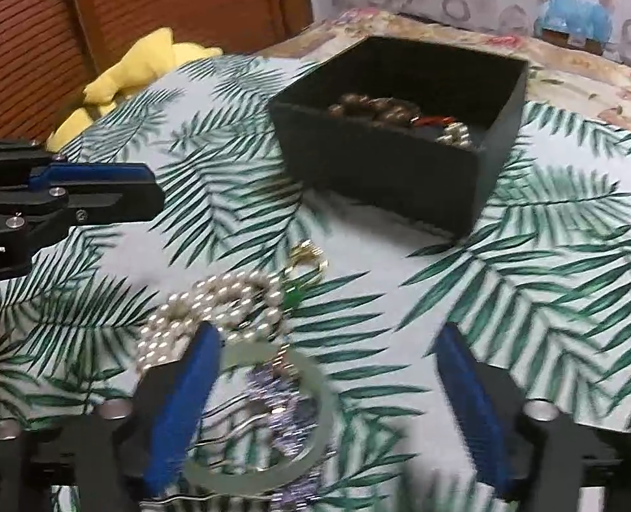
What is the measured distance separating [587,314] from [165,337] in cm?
20.6

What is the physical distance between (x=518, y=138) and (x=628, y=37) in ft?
6.227

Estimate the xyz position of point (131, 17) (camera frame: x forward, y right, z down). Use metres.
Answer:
(0.821, -0.486, -0.607)

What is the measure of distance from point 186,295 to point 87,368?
0.071 meters

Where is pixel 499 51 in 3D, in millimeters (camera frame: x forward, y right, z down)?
(1046, 581, -641)

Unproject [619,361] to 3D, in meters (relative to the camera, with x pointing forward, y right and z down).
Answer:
(0.139, 0.137, 0.051)

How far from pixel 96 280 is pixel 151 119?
209 millimetres

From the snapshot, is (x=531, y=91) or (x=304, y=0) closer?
(x=531, y=91)

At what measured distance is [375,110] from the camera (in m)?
0.260

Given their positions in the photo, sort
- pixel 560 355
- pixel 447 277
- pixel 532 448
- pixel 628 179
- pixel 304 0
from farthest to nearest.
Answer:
pixel 304 0, pixel 628 179, pixel 447 277, pixel 560 355, pixel 532 448

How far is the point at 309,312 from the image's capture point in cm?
19.0

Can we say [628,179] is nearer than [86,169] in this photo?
No

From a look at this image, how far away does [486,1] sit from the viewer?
1.584 m

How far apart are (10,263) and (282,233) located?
15.0 cm

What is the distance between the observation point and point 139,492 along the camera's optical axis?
0.065m

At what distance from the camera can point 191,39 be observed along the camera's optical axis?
1.016 meters

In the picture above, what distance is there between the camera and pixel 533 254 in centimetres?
18.8

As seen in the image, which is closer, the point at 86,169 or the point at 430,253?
the point at 86,169

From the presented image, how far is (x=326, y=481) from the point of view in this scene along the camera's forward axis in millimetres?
136

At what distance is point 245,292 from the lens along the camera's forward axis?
19.5cm

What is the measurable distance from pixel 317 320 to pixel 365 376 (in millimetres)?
37

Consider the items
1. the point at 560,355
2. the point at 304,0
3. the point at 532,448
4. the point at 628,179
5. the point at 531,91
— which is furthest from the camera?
the point at 304,0

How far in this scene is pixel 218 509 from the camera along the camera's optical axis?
0.133 m
